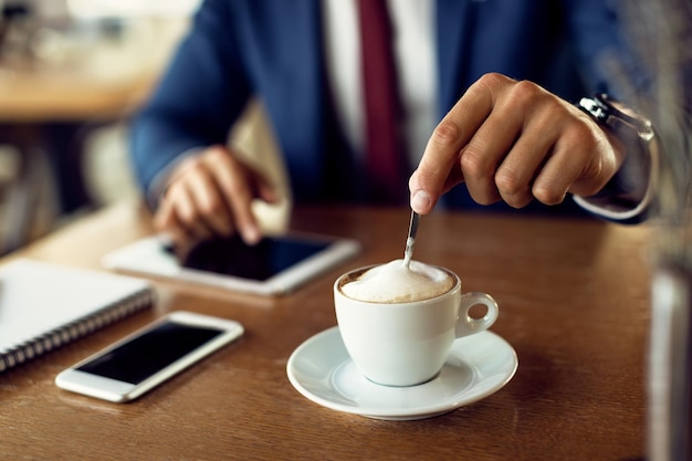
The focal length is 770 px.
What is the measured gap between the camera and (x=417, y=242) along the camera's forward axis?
41.3 inches

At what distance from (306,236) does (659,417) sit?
2.59 feet

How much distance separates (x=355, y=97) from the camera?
146cm

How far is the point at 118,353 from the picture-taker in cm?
71

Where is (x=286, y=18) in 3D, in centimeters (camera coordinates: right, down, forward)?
(-11, -39, 142)

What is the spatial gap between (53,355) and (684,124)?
0.61 meters

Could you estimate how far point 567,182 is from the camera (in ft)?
2.22

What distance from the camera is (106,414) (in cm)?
61

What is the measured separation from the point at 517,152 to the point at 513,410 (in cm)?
22

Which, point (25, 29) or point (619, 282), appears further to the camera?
point (25, 29)

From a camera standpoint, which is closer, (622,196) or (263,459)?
(263,459)

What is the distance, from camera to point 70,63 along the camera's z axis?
3.31 meters

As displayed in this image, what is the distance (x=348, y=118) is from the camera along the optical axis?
147 cm

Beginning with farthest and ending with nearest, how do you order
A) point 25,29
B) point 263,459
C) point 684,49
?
point 25,29, point 263,459, point 684,49

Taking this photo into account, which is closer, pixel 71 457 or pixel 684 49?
pixel 684 49

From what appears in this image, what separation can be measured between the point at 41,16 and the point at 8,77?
1.36 metres

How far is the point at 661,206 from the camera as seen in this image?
336 mm

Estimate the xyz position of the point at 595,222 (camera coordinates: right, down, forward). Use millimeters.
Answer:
(362, -11, 1110)

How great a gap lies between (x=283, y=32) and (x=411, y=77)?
254 millimetres

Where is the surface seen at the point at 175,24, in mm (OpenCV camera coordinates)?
(-874, -1052, 3916)

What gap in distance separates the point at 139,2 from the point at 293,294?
3505mm

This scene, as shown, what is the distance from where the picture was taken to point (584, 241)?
1.03 metres

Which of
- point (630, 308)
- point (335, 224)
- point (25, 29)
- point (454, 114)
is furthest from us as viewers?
point (25, 29)
